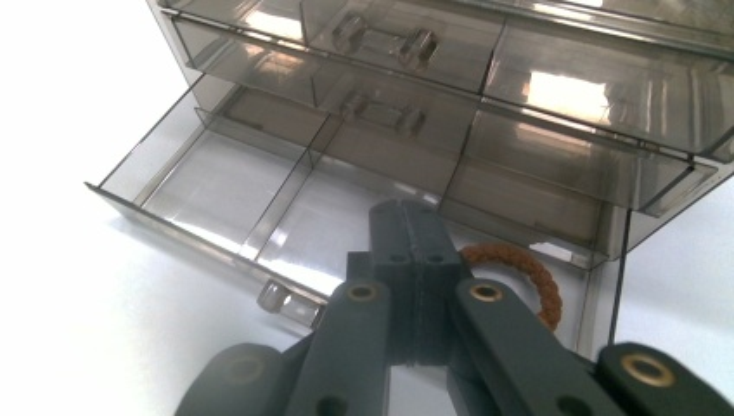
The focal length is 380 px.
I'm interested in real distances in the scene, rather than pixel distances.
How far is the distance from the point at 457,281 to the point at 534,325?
17 mm

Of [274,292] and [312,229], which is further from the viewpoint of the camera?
[312,229]

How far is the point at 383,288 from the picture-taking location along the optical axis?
71 mm

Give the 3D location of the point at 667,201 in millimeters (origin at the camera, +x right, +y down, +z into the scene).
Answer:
(109, -2, 135)

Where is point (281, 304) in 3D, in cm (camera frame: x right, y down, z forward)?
(-3.5, 3.9, 15.3)

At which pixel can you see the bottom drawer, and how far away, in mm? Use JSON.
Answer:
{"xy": [260, 196], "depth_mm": 197}

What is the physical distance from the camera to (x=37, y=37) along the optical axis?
0.891 feet

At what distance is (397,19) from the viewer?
0.405ft

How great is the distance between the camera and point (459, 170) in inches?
7.57

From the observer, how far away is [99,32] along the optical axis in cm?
27.3

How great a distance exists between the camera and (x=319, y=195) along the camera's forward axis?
0.644 ft

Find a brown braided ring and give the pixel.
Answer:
[532, 273]

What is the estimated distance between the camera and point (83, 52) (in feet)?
0.858

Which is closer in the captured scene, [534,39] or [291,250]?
[534,39]

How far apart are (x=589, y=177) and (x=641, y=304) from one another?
2.65 inches

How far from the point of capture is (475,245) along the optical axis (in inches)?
6.97

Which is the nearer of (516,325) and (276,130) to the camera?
(516,325)

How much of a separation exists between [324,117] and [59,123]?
163mm

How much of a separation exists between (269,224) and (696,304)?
0.647 feet
